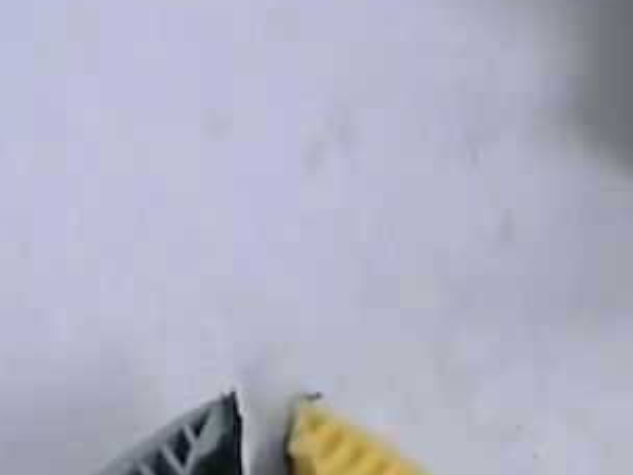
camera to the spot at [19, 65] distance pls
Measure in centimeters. 24.4 centimeters
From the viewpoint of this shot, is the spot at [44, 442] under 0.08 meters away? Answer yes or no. no
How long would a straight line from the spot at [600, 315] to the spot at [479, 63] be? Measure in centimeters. 7.7 centimeters
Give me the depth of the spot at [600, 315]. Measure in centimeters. 20.4 centimeters
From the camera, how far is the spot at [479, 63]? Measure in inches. 9.6 inches
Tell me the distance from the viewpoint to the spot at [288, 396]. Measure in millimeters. 193 millimeters
